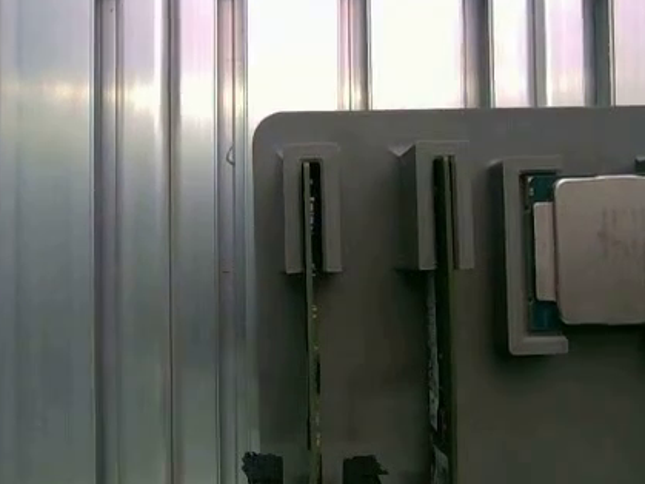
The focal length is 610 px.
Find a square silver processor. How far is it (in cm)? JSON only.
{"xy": [618, 224], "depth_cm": 17.4}
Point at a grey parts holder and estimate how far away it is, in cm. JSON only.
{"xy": [621, 447], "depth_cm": 18.6}
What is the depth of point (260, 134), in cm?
18.9
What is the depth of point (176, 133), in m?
0.194
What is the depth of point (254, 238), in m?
0.191
